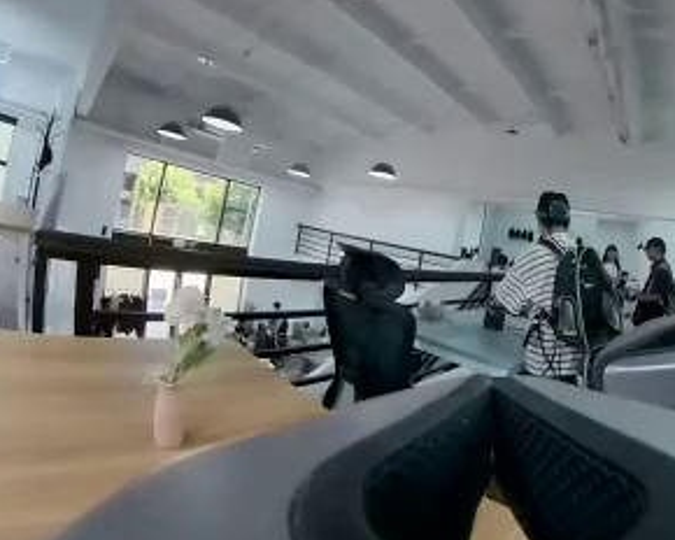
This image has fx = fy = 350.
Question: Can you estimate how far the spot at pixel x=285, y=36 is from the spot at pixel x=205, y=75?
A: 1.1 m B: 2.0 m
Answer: B

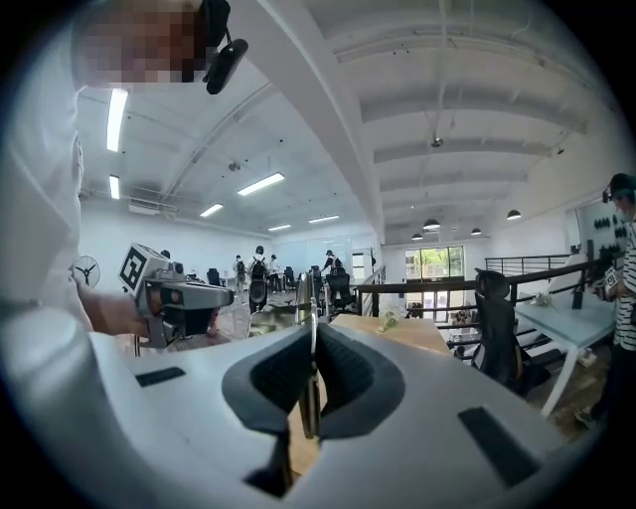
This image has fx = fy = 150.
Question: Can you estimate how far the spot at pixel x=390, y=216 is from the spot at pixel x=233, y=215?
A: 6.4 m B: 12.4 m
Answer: A

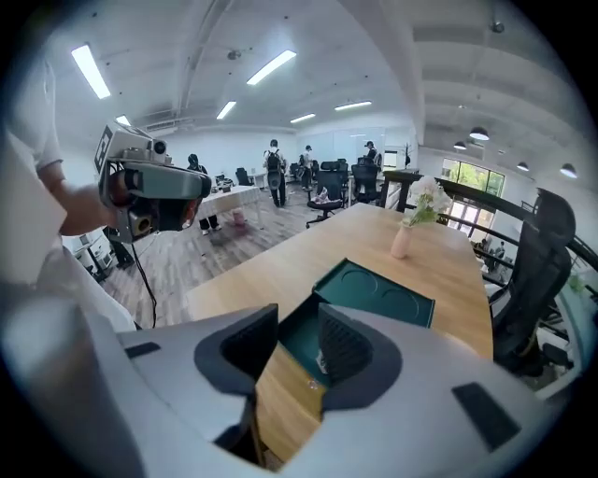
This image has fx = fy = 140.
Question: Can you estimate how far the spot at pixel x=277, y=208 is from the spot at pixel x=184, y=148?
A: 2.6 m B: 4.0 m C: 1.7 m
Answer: B

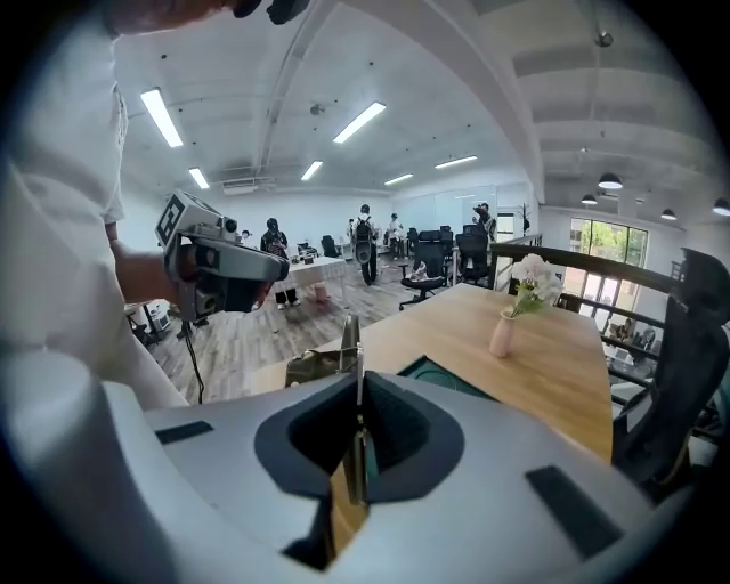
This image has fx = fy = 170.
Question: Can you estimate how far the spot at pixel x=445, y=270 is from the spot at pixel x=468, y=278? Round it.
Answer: 0.4 m

